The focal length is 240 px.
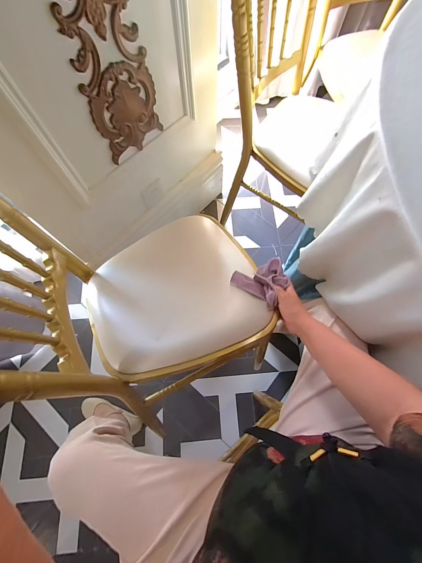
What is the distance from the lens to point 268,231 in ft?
3.964

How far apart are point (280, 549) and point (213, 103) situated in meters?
1.050

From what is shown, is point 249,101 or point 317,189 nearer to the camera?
point 317,189

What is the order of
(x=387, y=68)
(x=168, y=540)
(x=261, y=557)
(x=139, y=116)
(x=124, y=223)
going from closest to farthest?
1. (x=261, y=557)
2. (x=168, y=540)
3. (x=387, y=68)
4. (x=139, y=116)
5. (x=124, y=223)

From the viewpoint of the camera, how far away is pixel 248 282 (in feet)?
1.738

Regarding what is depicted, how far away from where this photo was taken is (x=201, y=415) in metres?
0.922

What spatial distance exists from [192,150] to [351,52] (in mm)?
636

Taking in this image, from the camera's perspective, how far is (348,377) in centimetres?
37.7

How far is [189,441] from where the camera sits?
0.894 metres

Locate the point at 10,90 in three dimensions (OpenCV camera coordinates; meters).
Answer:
(-0.342, -0.325, 0.435)

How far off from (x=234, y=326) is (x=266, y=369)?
1.519 feet

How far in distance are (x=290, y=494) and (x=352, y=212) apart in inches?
16.70

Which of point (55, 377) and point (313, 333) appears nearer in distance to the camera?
point (55, 377)

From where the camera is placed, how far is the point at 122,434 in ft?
1.988

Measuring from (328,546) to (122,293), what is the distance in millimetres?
512

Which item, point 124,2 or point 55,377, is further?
point 124,2

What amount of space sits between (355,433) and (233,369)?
518 millimetres

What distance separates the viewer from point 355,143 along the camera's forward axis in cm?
45.8

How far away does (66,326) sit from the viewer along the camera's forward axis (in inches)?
18.11

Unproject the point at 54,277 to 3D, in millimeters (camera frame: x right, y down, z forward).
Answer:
(-328, -8, 521)

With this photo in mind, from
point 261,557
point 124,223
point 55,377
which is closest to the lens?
point 261,557

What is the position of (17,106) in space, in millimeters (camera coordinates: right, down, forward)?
(-344, -312, 453)

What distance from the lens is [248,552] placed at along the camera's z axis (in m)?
0.210
